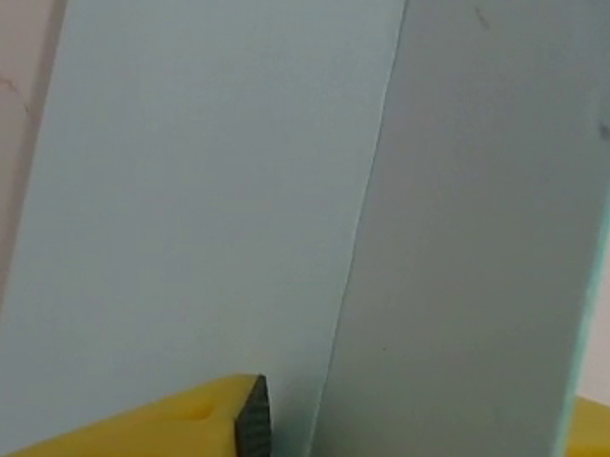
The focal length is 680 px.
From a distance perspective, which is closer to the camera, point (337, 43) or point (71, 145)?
point (337, 43)

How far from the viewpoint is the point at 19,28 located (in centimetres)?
19.1

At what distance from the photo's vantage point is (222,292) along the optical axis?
0.10 metres

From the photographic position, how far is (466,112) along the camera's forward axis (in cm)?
6.9

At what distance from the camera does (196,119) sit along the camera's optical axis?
0.11 meters

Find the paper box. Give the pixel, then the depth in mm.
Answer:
(494, 177), 64 mm

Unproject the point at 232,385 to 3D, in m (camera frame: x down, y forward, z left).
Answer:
(0.020, 0.089, 0.009)

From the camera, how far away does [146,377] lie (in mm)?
118

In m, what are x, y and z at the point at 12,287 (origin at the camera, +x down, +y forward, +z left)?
(0.013, 0.159, 0.066)

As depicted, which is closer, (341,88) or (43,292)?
(341,88)

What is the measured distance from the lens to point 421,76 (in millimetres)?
78

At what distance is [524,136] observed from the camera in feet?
0.20

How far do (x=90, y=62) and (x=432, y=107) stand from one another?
9.4 cm

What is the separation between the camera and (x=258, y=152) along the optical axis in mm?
102

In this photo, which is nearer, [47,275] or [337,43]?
[337,43]

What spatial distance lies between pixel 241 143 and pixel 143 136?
1.14 inches

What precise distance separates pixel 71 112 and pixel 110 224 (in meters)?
0.03
